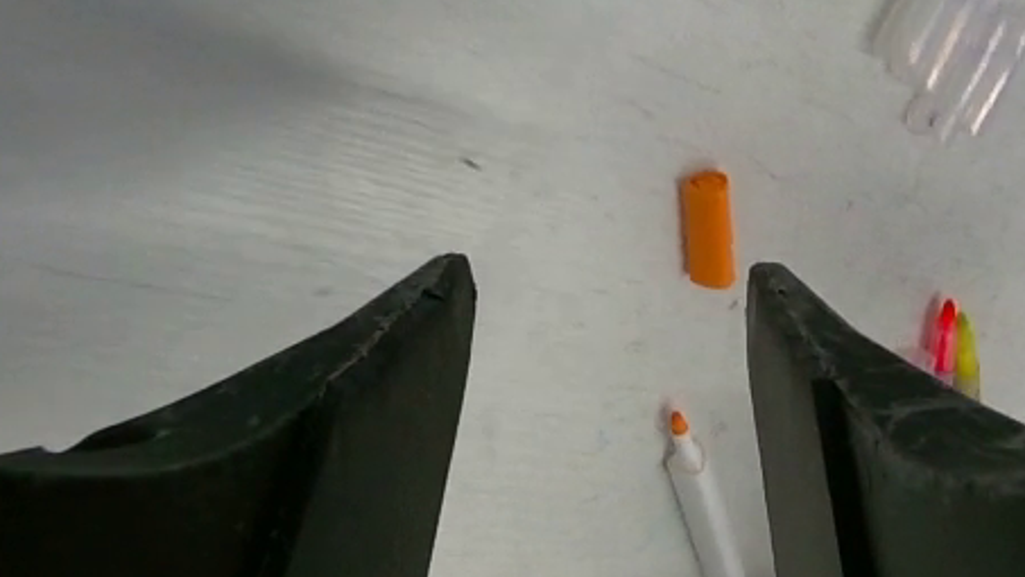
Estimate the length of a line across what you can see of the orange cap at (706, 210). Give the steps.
True size ≈ 3.2 cm
Edge pixels: (704, 170), (710, 286)
Size in pixels = √((710 - 704)² + (286 - 170)²) = 116 px
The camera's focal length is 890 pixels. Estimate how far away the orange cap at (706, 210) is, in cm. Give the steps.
Depth = focal length · true size / size in pixels = 890 · 3.2 / 116 = 24.6 cm
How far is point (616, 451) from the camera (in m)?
0.259
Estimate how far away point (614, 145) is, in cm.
21.8
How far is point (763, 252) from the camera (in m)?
0.255
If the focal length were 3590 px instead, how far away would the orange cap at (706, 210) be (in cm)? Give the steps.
Depth = focal length · true size / size in pixels = 3590 · 3.2 / 116 = 99.0 cm
